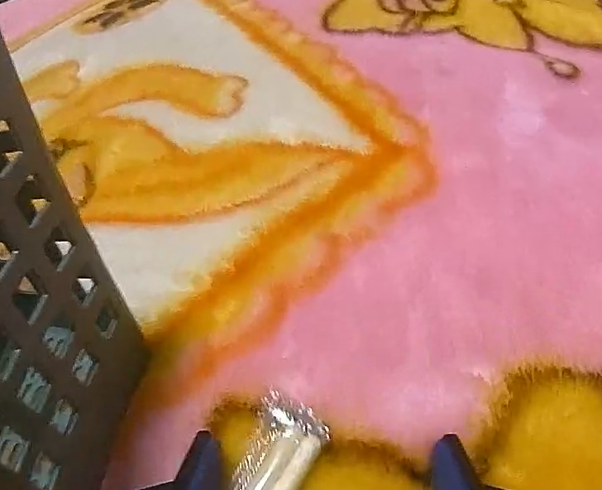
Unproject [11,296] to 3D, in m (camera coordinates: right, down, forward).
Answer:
(-0.058, 0.008, 0.090)

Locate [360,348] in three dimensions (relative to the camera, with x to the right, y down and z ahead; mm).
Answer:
(16, 28, 136)

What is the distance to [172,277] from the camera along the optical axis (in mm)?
163

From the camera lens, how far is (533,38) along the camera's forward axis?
0.816 feet

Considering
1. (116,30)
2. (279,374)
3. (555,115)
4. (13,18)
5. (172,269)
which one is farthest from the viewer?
(13,18)

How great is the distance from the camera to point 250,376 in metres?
0.135

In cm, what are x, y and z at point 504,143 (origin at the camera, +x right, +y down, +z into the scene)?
(7.9, -4.2, 18.7)

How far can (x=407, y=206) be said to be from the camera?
170 mm

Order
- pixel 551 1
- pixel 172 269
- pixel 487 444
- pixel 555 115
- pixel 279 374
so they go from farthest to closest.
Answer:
pixel 551 1 > pixel 555 115 > pixel 172 269 > pixel 279 374 > pixel 487 444

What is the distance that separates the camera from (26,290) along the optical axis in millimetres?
100

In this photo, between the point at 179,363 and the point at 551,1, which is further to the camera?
the point at 551,1

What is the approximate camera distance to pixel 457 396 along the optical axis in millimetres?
121

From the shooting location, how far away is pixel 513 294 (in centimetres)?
14.0

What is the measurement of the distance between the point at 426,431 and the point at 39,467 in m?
0.093

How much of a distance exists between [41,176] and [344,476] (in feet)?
0.319

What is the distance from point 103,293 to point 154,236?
0.185 feet

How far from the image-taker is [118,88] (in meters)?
0.265

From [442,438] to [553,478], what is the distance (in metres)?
0.031

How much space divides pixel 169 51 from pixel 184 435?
0.237 m

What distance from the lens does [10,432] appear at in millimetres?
87

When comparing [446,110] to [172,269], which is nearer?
[172,269]

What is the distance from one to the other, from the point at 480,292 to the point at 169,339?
0.306ft

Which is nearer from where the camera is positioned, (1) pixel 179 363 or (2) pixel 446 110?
(1) pixel 179 363
